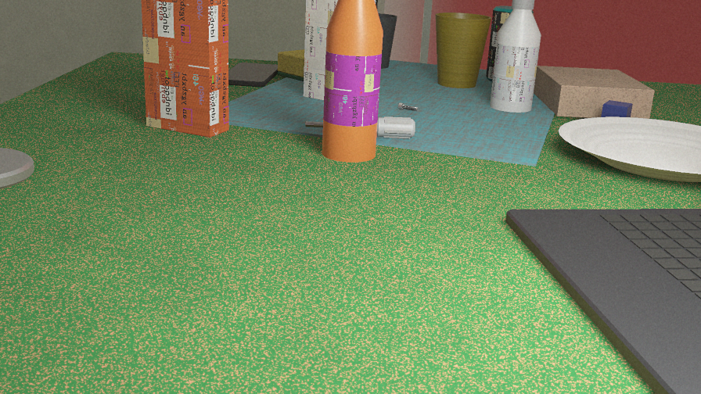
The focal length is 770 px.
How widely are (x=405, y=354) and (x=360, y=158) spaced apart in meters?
0.396

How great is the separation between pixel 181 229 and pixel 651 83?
1.037m

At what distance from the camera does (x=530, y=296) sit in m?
0.548

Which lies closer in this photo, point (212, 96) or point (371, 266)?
point (371, 266)

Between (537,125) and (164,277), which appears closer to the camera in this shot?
(164,277)

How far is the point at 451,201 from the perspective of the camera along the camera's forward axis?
731mm

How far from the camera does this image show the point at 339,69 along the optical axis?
80.4cm

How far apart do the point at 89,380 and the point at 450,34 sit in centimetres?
90.9

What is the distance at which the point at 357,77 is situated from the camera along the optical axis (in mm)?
804

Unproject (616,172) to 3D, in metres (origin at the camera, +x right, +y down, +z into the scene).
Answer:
(0.293, -0.027, 0.848)

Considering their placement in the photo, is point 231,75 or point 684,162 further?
point 231,75

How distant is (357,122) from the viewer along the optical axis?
0.821m

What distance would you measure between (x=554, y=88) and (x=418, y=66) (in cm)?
35.8

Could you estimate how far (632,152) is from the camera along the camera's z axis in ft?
2.994

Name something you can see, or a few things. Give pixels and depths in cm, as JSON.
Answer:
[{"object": "screwdriver", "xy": [386, 127], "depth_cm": 91.4}, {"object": "cup", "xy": [460, 48], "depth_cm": 120.7}, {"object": "box", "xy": [590, 91], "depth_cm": 106.7}, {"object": "bottle", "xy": [516, 60], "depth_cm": 106.7}]

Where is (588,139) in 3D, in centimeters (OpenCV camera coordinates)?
(29.0, -7.0, 93.7)

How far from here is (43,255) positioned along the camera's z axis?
573 mm

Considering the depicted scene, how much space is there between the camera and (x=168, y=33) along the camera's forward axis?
2.889 ft
